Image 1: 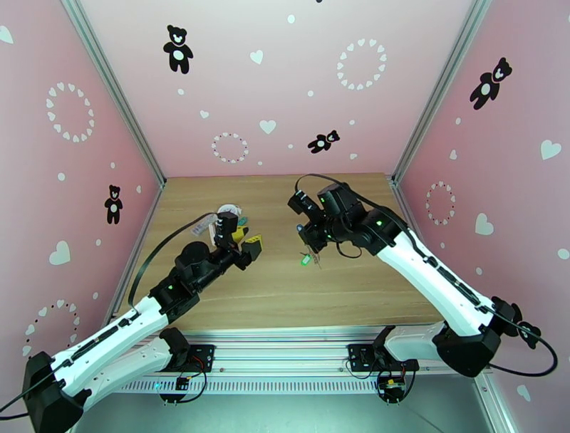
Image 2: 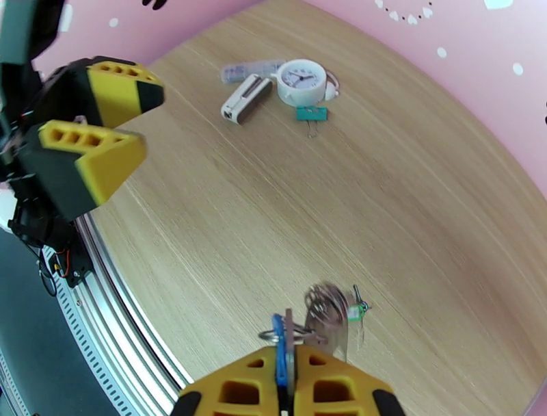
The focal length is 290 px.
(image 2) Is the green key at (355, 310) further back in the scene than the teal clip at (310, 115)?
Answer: nope
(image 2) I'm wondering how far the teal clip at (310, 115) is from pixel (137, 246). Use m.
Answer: 0.354
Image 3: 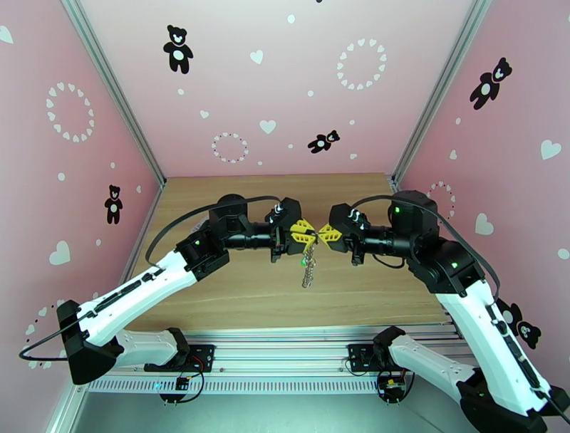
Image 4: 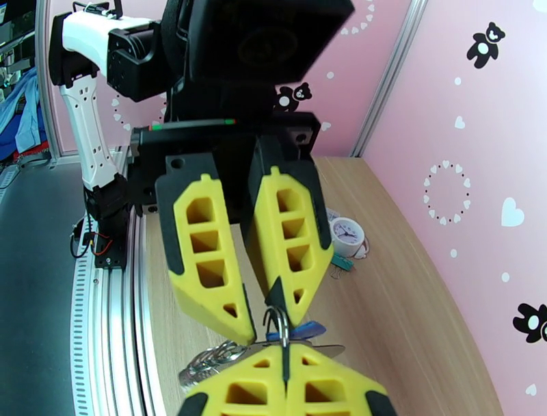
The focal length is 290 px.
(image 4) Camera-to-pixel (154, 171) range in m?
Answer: 0.122
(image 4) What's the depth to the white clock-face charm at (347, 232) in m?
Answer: 0.660
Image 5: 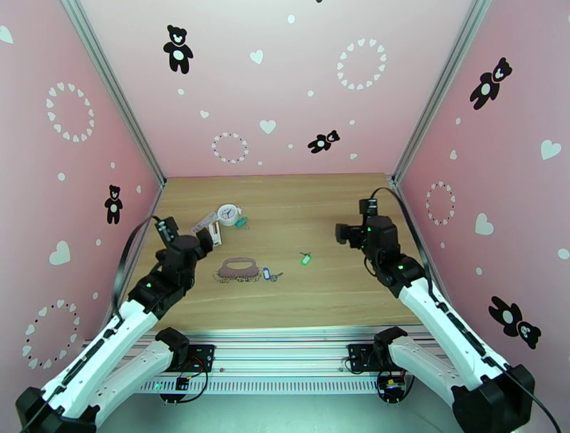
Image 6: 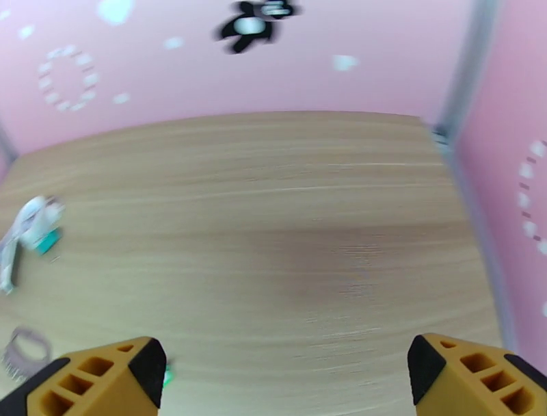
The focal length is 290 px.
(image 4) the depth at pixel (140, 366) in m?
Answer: 0.377
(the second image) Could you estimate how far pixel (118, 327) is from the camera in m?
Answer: 0.368
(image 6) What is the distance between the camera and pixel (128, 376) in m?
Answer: 0.066
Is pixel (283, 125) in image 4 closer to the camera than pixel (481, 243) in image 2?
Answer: yep
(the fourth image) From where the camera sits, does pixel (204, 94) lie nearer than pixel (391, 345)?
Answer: yep
